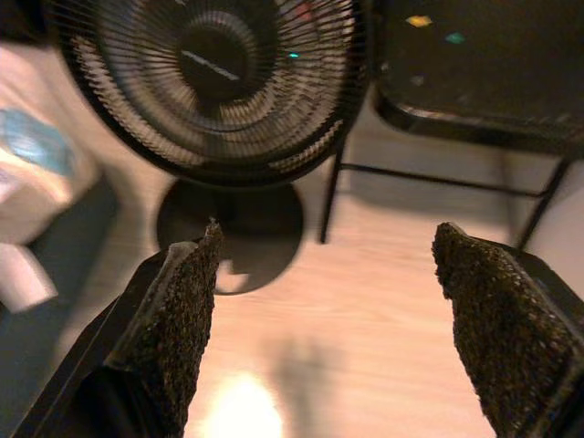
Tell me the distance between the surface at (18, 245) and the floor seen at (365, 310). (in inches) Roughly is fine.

23 inches

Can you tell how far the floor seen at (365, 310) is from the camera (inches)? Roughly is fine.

29 inches

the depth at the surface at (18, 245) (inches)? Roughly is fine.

16 inches

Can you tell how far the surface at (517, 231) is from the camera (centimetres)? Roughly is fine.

81 centimetres

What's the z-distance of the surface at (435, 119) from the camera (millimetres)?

454 millimetres

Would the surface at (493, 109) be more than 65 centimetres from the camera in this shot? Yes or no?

no

